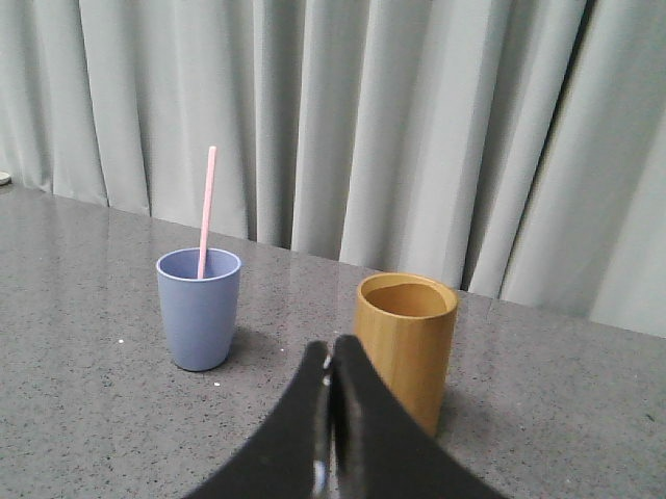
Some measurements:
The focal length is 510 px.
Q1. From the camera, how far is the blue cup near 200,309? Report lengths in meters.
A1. approx. 0.465 meters

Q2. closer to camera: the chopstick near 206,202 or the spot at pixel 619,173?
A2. the chopstick near 206,202

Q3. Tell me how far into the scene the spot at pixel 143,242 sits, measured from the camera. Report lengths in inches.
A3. approx. 31.5 inches

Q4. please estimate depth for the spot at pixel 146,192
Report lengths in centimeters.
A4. approx. 91.3 centimeters

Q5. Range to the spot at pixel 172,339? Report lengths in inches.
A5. approx. 19.4 inches

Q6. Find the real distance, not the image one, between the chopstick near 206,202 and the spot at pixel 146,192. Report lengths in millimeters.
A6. approx. 441 millimeters

